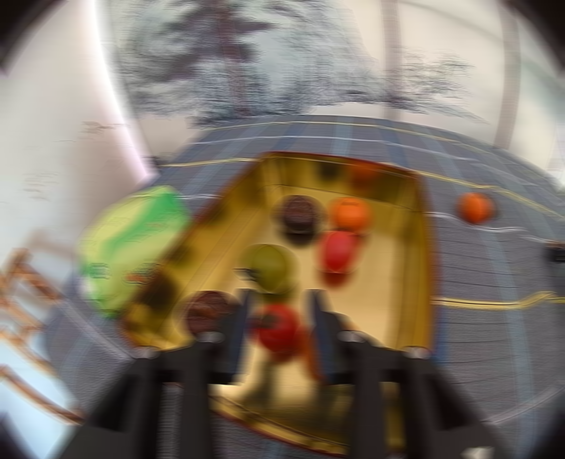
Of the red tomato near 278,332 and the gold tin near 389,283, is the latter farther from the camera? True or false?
true
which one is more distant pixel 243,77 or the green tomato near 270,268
The farther one is pixel 243,77.
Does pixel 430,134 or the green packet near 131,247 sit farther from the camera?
Pixel 430,134, I'd say.
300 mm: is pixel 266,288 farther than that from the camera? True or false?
false
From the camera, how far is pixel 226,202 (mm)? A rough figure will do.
Depth: 195 mm.
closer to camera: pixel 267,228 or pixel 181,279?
Pixel 181,279.
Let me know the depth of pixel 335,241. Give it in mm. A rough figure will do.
Roughly 161 mm.
